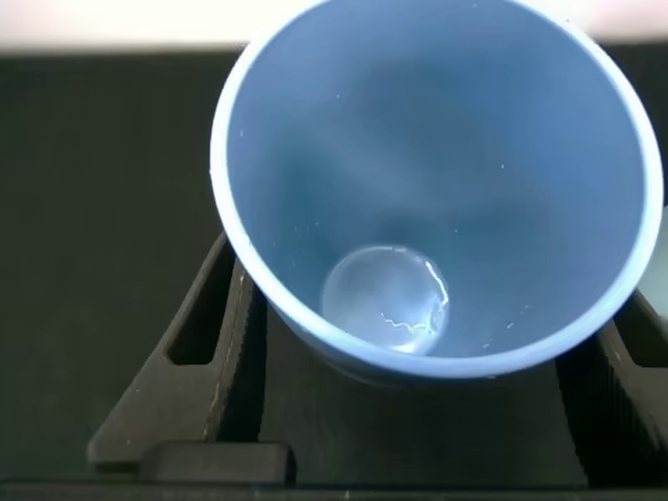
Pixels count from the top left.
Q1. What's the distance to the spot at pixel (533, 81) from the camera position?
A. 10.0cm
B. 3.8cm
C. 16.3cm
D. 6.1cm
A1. A

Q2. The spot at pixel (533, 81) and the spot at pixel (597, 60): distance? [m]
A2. 0.016m

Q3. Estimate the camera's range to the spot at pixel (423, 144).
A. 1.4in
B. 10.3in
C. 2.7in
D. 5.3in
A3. D

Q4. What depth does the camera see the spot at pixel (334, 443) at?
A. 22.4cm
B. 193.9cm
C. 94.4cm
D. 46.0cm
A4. A

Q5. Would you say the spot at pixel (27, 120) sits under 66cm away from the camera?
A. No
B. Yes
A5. B

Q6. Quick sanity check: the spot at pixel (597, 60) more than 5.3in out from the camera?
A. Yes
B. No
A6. B

